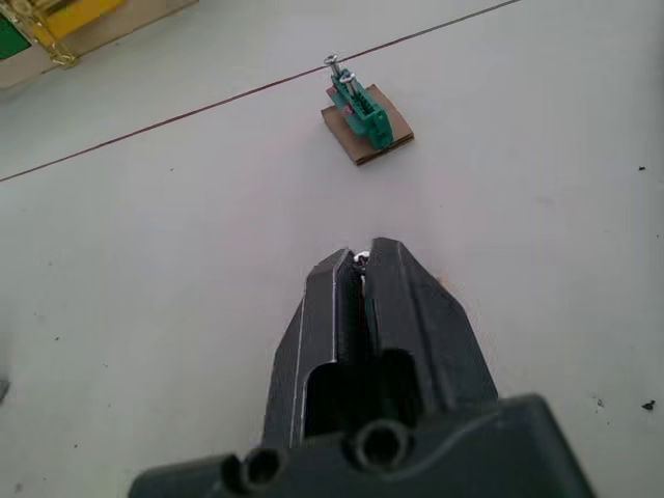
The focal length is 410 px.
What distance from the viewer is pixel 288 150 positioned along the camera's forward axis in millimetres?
161

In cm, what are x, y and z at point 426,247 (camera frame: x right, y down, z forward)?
(2.6, 0.0, 11.5)

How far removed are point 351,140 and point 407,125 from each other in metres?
0.021

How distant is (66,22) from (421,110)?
0.321 meters

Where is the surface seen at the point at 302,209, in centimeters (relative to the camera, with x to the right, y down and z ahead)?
(-1.1, -1.3, 14.1)

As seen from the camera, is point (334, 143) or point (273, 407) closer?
point (273, 407)

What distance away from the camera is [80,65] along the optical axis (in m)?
0.317

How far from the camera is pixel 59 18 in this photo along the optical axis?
31.4cm

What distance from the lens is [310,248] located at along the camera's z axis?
0.128 meters

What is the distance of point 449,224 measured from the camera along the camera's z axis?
0.386 ft

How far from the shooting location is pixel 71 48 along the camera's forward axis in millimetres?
336

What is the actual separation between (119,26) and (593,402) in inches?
15.62

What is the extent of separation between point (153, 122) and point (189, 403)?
0.160 m

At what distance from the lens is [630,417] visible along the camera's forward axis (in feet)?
0.275

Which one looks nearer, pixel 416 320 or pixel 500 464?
pixel 500 464

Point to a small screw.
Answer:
(360, 258)

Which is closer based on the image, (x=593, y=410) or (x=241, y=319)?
(x=593, y=410)

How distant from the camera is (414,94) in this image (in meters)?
0.156
